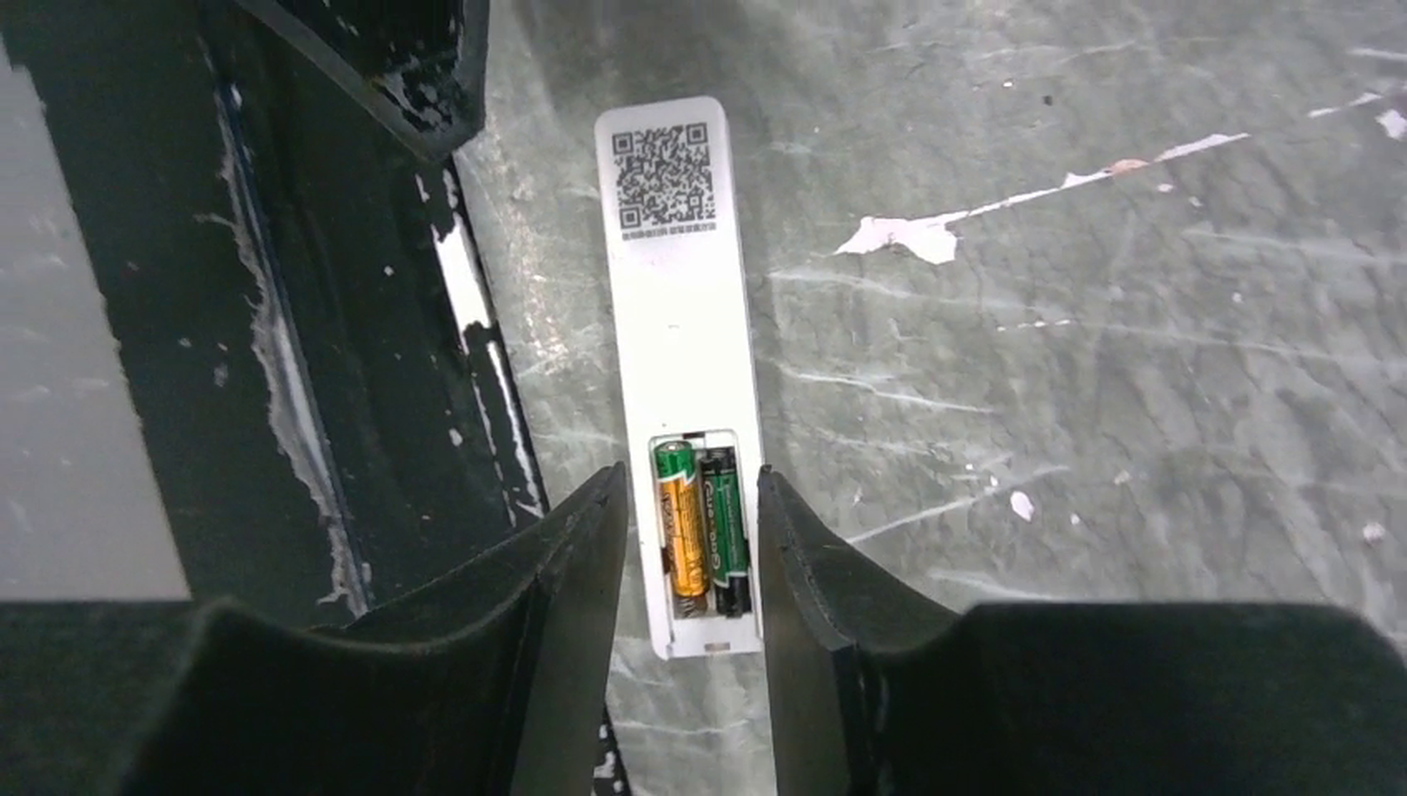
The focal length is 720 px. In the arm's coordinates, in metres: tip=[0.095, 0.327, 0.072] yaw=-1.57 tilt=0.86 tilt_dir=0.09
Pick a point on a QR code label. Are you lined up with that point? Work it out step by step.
QR code label: at (661, 153)
Spot straight below the gripper: (713, 462)
Error right in the picture ≈ -0.014 m
Error up in the picture ≈ 0.081 m
Picture right, in the arm's axes = (cos(yaw), sin(yaw)) = (cos(-1.57), sin(-1.57)) = (0.001, -1.000)
Picture up, in the arm's axes = (-sin(yaw), cos(yaw)) = (1.000, 0.001)
Move = error right * picture right + error up * picture up = -0.014 * (0.001, -1.000) + 0.081 * (1.000, 0.001) = (0.081, 0.014) m
New position = tip + move = (0.095, 0.327) + (0.081, 0.014) = (0.176, 0.341) m
Length of the move = sqrt(0.081^2 + 0.014^2) = 0.082 m
Lined up (within 0.02 m)? 0.082 >= 0.02, so no
